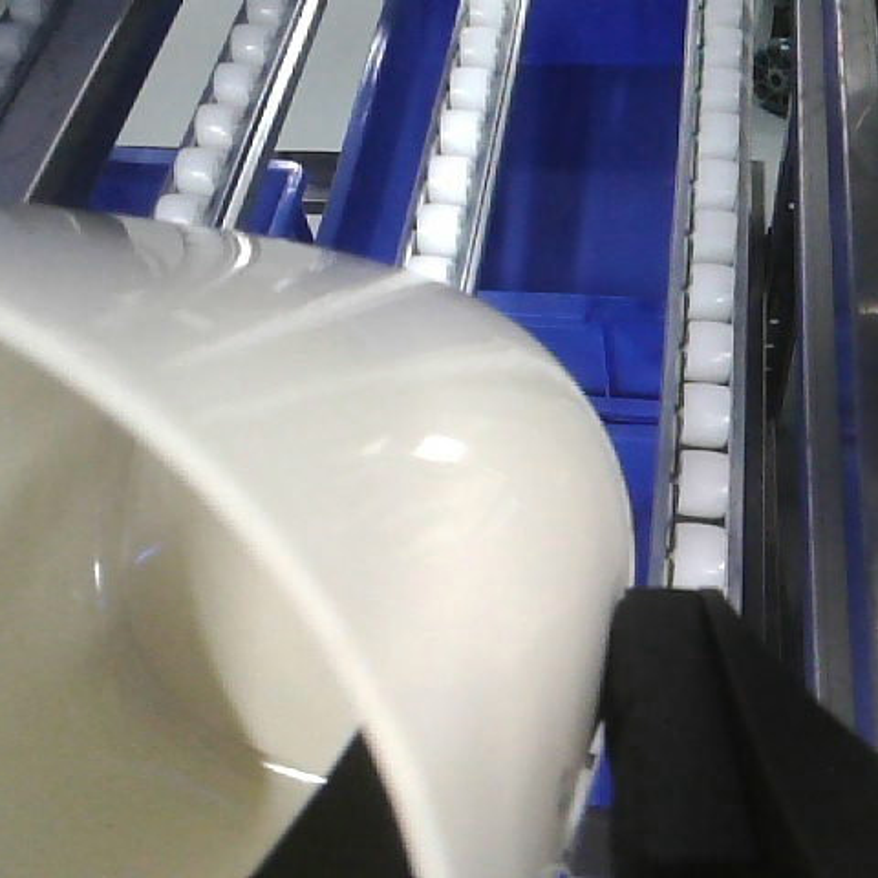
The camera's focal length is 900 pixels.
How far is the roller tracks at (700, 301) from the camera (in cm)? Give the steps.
Actual size ≈ 3.6 cm
Endpoints: (670, 301), (745, 302)
Apparent size = sqrt((745 - 670)^2 + (302 - 301)^2) = 75 px
Depth = focal length * actual size / apparent size = 900 * 3.6 / 75 = 43.2 cm
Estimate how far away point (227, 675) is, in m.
0.163
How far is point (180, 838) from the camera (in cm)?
15.0
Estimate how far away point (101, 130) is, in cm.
53.5
